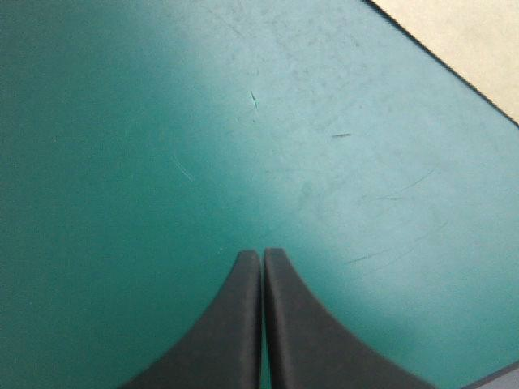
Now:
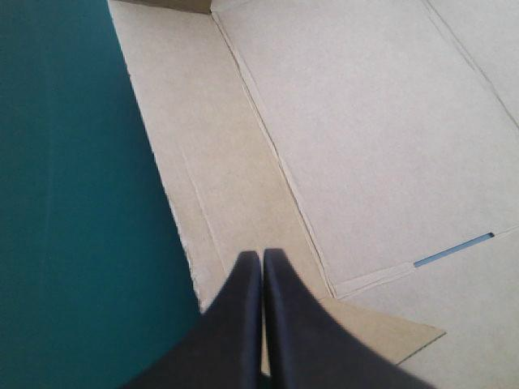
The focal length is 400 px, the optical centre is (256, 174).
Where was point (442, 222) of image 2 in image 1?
[506, 147]
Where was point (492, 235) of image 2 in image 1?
out of view
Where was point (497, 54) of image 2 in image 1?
out of view
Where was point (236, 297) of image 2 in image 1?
on the gripper
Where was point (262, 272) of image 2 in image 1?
on the gripper
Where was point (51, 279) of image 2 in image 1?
out of view
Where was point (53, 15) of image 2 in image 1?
out of view
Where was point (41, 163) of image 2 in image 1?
out of view
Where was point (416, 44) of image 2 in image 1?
out of view
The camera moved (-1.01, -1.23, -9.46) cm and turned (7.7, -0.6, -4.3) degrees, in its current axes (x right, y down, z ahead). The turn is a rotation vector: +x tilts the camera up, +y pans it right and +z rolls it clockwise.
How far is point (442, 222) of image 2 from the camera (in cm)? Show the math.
In image 1: (506, 147)
Lens distortion: small
Corrected for the turn = (506, 147) rotated by (-7.7, 0.6, 4.3) degrees = (512, 220)
Shift in x = 512 - 442 = 70 px
Pixels from centre = 512 - 256 = 256 px
Depth = (focal length × move right - pixels from centre × move ahead) / shift = (400 × (-1.01) - 256 × (-9.46)) / 70 = (-404 - (-2421.76)) / 70 = 2017.76 / 70 = 28.8 cm
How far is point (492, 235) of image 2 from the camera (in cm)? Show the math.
In image 1: out of view, so can't triangulate
Depth by eye ≈ 28.4 cm
